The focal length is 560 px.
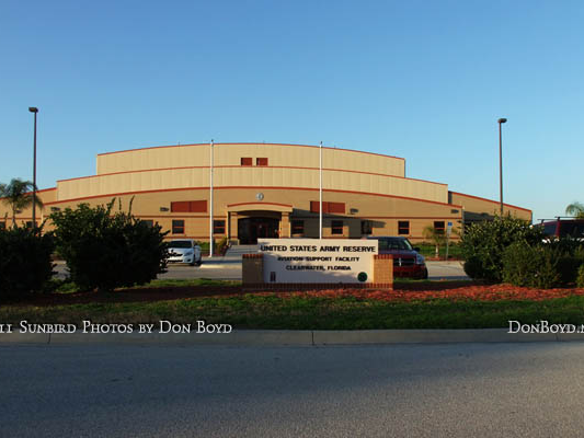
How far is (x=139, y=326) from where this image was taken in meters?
9.06

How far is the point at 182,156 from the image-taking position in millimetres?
64057

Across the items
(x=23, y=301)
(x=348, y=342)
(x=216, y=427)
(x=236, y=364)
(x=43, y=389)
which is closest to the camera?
(x=216, y=427)

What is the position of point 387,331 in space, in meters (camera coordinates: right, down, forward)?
(1.47, 1.73, 8.69)

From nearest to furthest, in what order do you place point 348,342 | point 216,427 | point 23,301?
point 216,427 → point 348,342 → point 23,301

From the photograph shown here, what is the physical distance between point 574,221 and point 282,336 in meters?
16.4

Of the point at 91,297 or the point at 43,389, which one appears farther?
the point at 91,297

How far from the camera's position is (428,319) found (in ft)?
30.7

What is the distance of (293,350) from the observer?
7946mm

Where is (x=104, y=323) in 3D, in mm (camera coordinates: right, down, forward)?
(-3082, 1721, 9233)

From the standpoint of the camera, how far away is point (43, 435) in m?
4.47

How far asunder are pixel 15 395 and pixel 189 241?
2434 centimetres

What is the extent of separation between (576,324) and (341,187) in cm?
4766

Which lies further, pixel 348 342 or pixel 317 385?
pixel 348 342

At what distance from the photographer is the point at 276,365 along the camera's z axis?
7022mm

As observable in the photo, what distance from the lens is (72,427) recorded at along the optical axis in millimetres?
4653

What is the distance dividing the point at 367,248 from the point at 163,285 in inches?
232

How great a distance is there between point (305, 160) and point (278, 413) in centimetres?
5989

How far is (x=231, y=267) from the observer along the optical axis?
88.3 ft

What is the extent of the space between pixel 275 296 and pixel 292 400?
7100 mm

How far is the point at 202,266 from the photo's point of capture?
27517 millimetres

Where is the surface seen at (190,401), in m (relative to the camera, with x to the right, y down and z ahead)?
(-0.98, 1.76, 5.42)

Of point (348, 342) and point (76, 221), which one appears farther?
point (76, 221)
